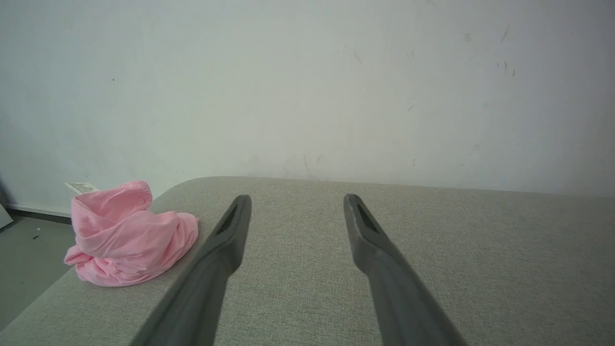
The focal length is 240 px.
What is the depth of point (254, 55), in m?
0.52
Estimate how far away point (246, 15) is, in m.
0.48
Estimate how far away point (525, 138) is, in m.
0.49
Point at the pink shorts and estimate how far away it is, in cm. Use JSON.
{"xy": [127, 240], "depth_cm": 24.0}
